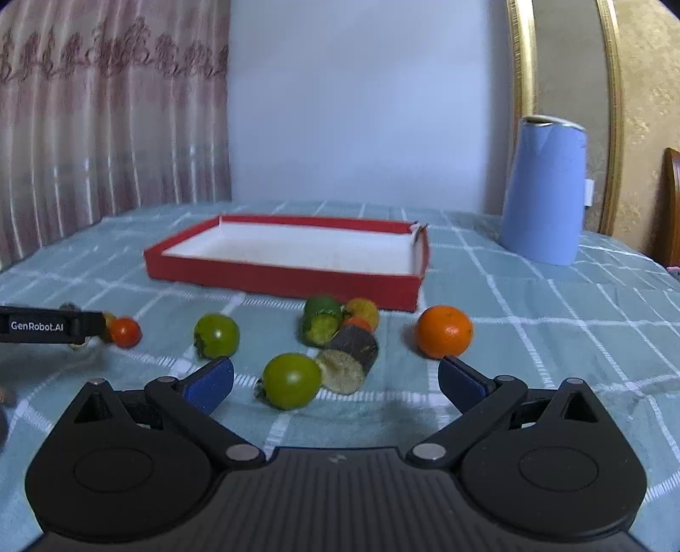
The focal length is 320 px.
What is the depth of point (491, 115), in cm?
88.0
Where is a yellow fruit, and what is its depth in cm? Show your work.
Location: (364, 312)
Endpoints: (349, 301), (378, 321)
Size in the image = √((378 - 349)² + (321 - 301)²) = 35 px
True size ≈ 2.8 cm
Distance = focal length × true size / size in the image = 320 × 2.8 / 35 = 25.6 cm
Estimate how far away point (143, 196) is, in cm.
98.9
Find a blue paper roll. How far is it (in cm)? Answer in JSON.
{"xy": [544, 191], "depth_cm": 38.2}
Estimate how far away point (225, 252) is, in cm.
40.9
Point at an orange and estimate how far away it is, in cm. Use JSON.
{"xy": [444, 331], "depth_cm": 21.0}
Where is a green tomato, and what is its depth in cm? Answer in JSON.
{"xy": [291, 380], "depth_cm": 16.7}
